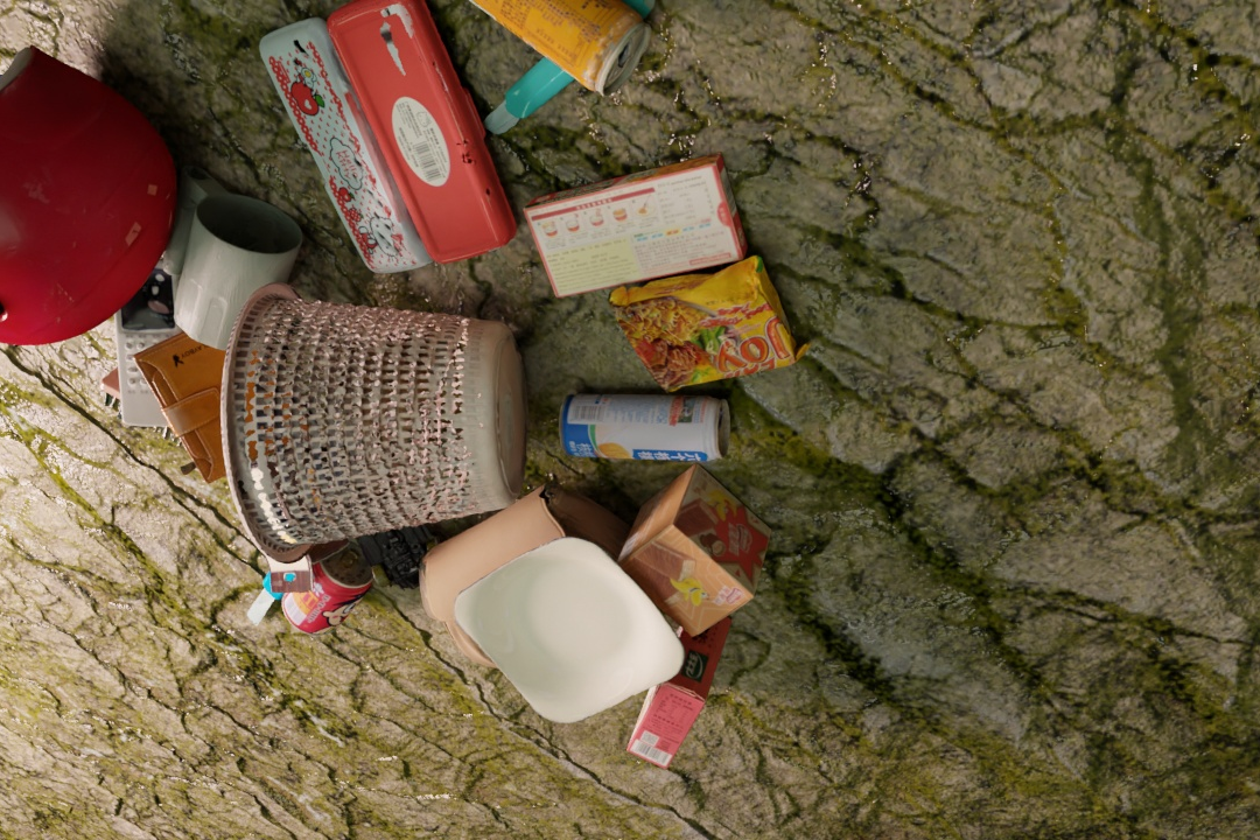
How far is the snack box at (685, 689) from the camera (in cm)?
98.3
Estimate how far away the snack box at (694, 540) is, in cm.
91.3
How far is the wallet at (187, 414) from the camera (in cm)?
95.3
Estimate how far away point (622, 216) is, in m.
0.793
